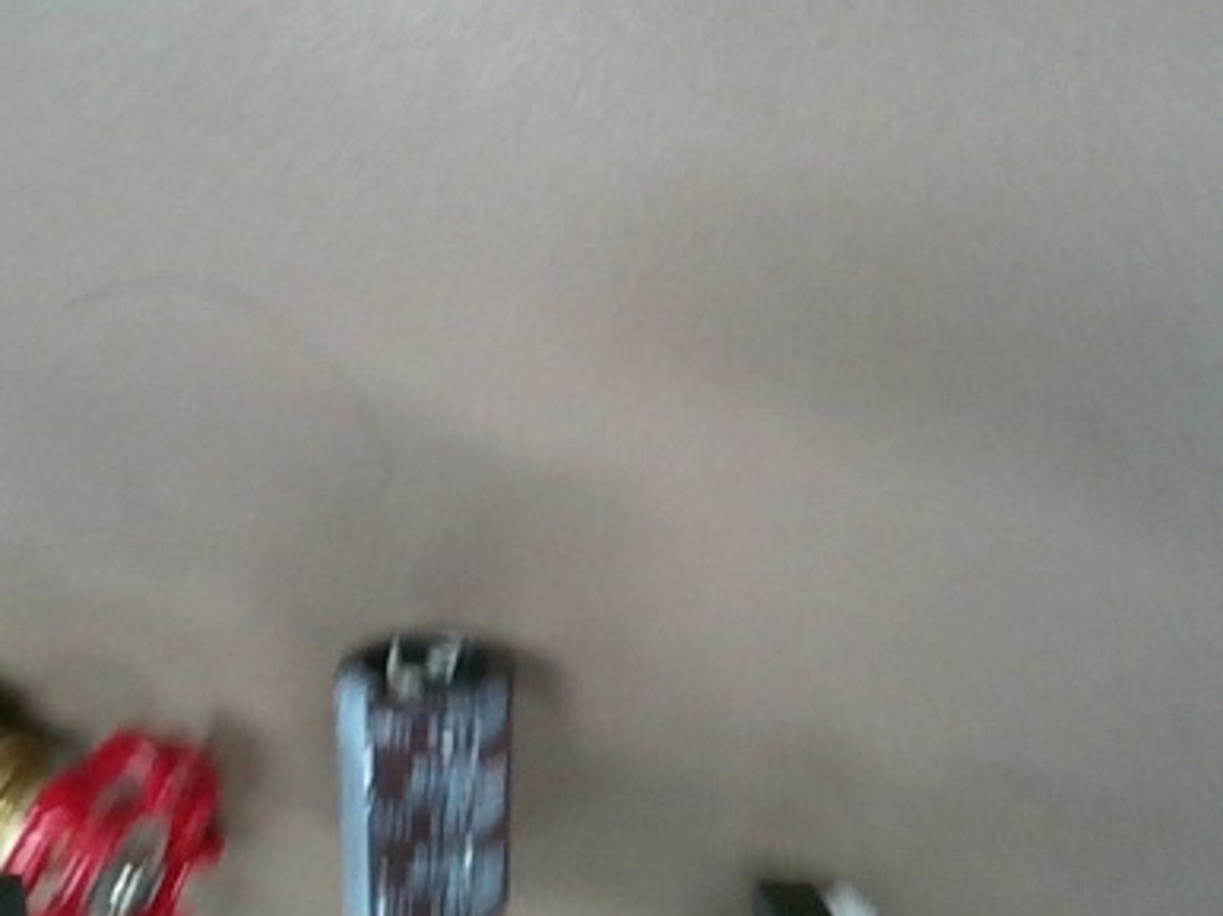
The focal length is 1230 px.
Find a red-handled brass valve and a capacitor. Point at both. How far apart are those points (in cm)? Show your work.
Red-handled brass valve: at (39, 828), depth: about 19.8 cm
Capacitor: at (429, 790), depth: about 20.0 cm
Difference across the image: about 6.3 cm
Depth difference = 20.0 - 19.8 = 0.2 cm
Straight-line distance = sqrt(difference across the image^2 + depth difference^2) = sqrt(6.3^2 + 0.2^2) = 6.3 cm
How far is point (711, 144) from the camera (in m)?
0.185
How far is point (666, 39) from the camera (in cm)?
18.3
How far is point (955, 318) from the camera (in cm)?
18.3
